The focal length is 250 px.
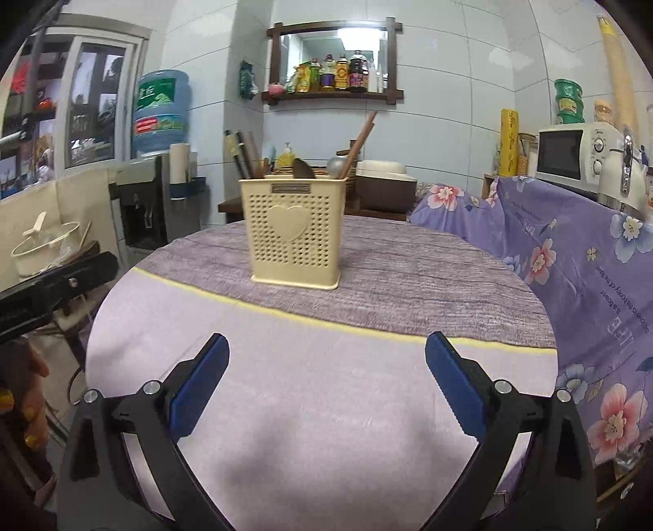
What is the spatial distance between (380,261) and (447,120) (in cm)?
113.2

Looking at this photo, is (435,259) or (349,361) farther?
(435,259)

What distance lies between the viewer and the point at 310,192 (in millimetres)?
306

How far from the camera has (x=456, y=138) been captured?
111.0cm

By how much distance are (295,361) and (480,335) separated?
21.7 centimetres

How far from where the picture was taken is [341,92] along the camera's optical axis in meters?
1.06

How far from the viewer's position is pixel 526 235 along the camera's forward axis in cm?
71.1

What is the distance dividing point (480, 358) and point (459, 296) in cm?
13.1

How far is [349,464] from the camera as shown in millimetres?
131

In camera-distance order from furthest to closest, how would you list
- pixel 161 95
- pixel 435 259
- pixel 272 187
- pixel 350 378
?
pixel 161 95 > pixel 435 259 > pixel 272 187 > pixel 350 378

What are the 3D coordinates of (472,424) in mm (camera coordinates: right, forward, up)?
(48, 60, -53)

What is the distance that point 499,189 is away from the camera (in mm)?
943

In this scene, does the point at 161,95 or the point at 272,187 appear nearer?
the point at 272,187

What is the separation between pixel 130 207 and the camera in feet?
2.88

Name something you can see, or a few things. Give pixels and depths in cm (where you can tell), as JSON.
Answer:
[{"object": "dark scoop", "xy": [303, 168], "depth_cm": 33.8}, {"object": "purple flowered cloth", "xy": [571, 253]}, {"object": "cream perforated utensil holder", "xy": [295, 247], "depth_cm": 34.2}, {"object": "rice cooker", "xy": [384, 184], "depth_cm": 83.3}, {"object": "round table", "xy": [327, 392], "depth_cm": 19.6}, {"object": "metal spoon", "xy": [337, 167], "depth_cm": 33.9}]

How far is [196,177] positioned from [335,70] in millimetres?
899

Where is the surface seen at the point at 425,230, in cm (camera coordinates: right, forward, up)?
(26.7, 63.9, 8.9)

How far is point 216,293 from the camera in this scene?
1.109 ft
